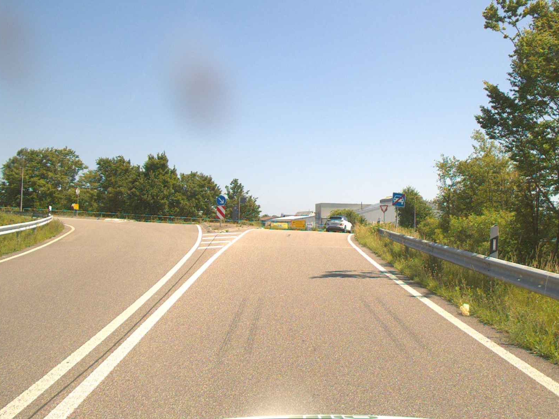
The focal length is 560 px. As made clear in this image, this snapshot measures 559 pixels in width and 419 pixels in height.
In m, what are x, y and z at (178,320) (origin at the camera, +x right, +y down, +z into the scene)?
(-1.35, 1.42, 7.62)

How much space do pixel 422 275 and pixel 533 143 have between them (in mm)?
10520

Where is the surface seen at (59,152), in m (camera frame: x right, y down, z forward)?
(-28.47, -7.02, 74.34)

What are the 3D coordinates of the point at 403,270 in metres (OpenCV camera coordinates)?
(2.97, 1.41, 13.50)

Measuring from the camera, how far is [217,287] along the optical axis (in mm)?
10585

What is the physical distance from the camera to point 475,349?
605 centimetres

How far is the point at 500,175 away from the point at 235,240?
511 inches

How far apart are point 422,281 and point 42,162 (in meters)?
72.0

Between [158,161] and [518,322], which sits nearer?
[518,322]

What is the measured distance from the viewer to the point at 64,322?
24.5 ft

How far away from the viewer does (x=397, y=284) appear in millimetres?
11181

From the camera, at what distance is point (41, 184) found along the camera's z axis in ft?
234

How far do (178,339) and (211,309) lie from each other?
1833 millimetres

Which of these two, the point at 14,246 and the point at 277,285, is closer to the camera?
the point at 277,285

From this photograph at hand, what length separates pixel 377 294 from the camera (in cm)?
988

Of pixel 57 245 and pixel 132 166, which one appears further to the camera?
pixel 132 166

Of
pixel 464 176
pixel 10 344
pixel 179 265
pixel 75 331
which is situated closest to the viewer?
pixel 10 344

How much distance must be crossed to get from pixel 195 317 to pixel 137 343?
145 cm

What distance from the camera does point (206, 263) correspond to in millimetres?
14638

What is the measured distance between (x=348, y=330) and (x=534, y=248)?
1223 cm

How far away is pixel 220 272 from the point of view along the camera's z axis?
12703 millimetres

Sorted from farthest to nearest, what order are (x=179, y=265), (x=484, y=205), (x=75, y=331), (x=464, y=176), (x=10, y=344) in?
(x=464, y=176)
(x=484, y=205)
(x=179, y=265)
(x=75, y=331)
(x=10, y=344)

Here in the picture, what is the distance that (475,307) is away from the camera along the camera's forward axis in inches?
318
